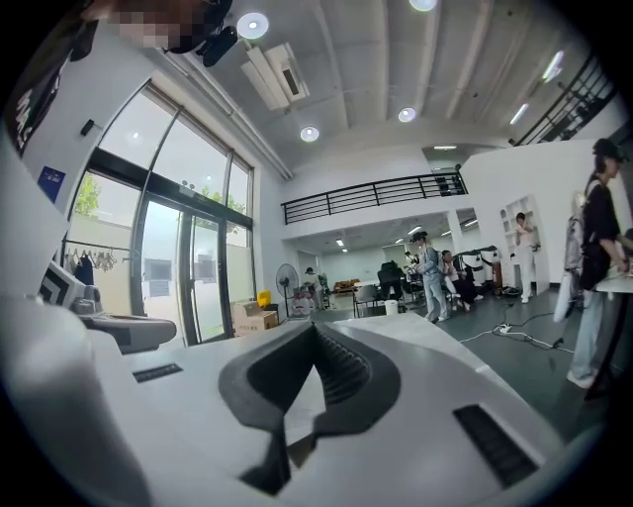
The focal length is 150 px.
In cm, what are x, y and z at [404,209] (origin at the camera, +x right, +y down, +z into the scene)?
(246.5, -114.6, 391.7)

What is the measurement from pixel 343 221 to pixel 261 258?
8.305 feet

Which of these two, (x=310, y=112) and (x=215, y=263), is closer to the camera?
(x=215, y=263)

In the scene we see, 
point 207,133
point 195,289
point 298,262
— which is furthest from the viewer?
point 298,262

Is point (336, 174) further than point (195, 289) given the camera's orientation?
Yes

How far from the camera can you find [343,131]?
4598 mm

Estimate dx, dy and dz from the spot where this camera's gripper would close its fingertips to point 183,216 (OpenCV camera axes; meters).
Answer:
(-2.223, -0.592, 1.833)

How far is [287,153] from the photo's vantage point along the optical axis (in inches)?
207.50

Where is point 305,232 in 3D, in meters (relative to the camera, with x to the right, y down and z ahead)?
(-0.425, -0.525, 4.615)

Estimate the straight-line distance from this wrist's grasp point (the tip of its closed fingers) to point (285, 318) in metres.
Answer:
3.893

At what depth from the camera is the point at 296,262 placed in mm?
5671

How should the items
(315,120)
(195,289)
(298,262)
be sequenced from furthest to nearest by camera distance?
(298,262) > (315,120) > (195,289)

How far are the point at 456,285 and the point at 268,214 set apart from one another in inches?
190.28

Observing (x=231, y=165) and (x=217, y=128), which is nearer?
(x=217, y=128)

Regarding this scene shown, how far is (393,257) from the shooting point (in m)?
7.171

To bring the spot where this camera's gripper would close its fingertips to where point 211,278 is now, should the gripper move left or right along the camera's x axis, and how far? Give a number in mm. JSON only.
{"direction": "left", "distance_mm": 1945}

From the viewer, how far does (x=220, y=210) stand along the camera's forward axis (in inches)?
105.90

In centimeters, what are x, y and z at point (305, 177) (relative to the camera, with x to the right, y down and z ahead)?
(-49.5, -258.5, 511.1)

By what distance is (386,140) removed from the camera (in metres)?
4.337

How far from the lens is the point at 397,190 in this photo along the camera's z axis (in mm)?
4165

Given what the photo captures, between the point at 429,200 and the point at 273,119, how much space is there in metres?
5.407

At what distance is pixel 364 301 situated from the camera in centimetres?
298.8

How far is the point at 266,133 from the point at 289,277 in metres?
4.807

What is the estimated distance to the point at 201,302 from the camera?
80.48 inches

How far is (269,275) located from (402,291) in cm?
321.1

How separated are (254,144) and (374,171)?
3.774 metres

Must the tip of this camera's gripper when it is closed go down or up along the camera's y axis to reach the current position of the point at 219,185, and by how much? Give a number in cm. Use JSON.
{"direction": "up", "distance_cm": 146.4}
